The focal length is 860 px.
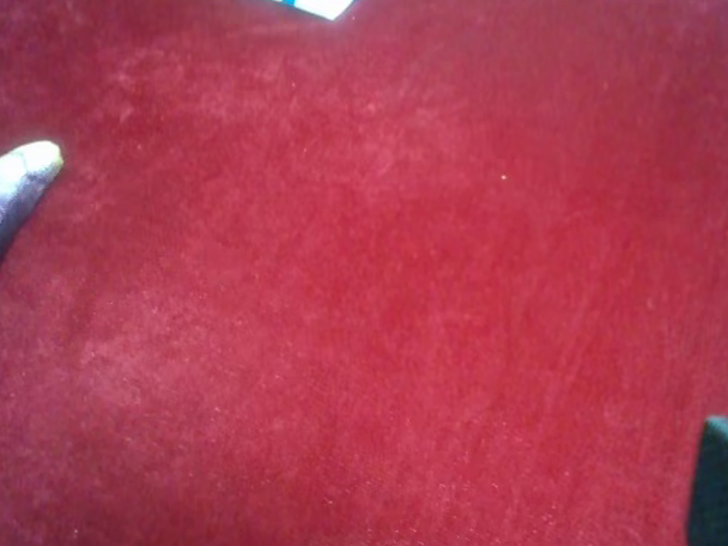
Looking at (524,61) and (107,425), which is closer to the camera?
(107,425)

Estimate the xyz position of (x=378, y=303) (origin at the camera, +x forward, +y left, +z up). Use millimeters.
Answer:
(434, -7, -15)

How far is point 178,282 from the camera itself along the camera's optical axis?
0.447 meters

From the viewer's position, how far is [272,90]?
0.534m

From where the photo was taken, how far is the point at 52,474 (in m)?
0.388

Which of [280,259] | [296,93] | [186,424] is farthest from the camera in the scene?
[296,93]

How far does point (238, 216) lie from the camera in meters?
0.473

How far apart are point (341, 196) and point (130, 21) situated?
21.0 cm

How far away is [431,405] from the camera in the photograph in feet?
1.306

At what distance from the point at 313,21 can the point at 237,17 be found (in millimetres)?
50

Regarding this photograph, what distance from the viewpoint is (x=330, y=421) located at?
1.300 feet

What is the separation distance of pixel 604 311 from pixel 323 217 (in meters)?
0.156

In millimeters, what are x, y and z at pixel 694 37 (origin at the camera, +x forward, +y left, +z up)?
(553, -210, 149)

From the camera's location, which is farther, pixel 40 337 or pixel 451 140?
pixel 451 140

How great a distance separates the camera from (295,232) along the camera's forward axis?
46.4 cm

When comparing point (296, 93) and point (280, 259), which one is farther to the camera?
point (296, 93)

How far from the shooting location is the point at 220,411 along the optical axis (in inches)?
15.83

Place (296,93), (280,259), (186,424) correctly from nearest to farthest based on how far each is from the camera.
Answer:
(186,424) < (280,259) < (296,93)

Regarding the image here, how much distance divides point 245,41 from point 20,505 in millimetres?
319

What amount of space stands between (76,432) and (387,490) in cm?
14.5

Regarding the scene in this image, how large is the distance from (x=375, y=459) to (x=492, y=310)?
0.099 metres

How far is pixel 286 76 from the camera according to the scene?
21.32 inches

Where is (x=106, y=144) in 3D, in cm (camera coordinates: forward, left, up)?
(50.9, 14.8, 7.4)
